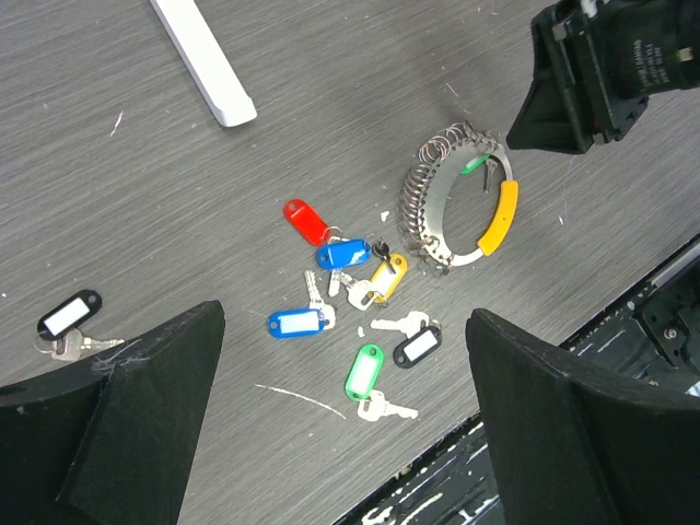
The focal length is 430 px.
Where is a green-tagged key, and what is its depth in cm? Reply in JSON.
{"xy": [363, 376], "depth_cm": 35.6}
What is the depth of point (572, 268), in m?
0.42
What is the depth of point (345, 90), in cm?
40.2
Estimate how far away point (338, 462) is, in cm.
34.7
